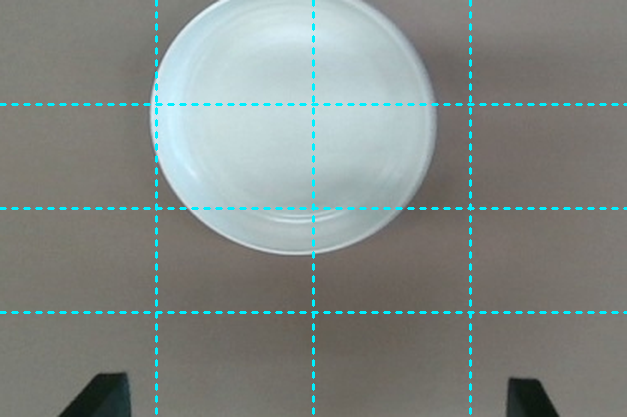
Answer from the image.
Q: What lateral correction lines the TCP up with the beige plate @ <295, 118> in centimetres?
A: Left 3.9 centimeters
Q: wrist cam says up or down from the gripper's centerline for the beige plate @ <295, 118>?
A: Up
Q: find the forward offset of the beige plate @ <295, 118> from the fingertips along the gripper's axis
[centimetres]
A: ~31.8 centimeters
